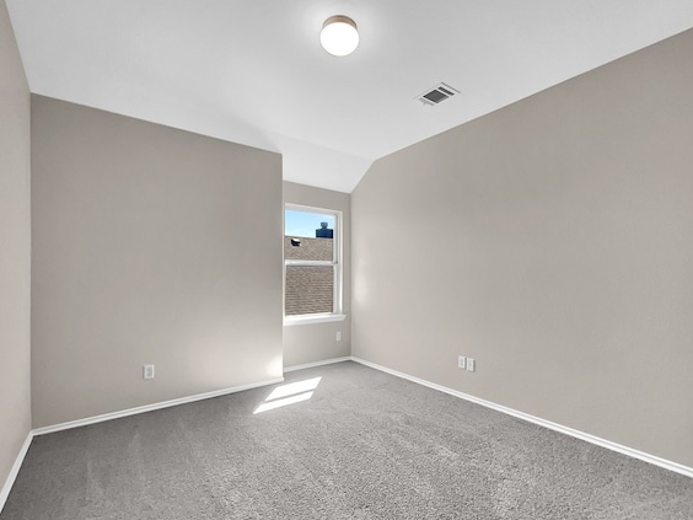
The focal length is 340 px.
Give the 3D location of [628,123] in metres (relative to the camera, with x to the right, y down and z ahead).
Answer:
(1.89, -0.91, 2.33)

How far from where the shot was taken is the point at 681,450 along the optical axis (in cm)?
204

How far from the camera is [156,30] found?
217 centimetres

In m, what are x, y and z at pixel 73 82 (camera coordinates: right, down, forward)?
(-2.00, -1.29, 2.60)

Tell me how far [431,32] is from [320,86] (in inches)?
37.5

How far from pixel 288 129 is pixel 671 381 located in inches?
141

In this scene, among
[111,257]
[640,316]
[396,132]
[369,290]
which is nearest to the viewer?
[640,316]

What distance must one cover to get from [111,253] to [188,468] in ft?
5.99

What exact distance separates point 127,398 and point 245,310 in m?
1.24

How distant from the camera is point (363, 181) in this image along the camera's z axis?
4.63 metres

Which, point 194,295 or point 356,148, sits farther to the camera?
point 356,148

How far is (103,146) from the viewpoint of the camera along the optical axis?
289 cm

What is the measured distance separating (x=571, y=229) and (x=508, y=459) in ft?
5.60

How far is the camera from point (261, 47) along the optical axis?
2.32 m

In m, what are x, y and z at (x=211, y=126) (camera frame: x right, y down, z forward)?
(-1.26, -1.25, 3.29)

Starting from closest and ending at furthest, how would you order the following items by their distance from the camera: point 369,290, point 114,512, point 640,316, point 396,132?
point 114,512 < point 640,316 < point 396,132 < point 369,290

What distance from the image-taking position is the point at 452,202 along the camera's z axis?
3.47 m

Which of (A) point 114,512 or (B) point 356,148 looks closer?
(A) point 114,512

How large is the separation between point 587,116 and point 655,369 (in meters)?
1.79

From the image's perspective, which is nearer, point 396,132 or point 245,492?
point 245,492

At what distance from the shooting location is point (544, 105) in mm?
2766

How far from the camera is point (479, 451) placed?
2293 mm

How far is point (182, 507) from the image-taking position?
1.74 m
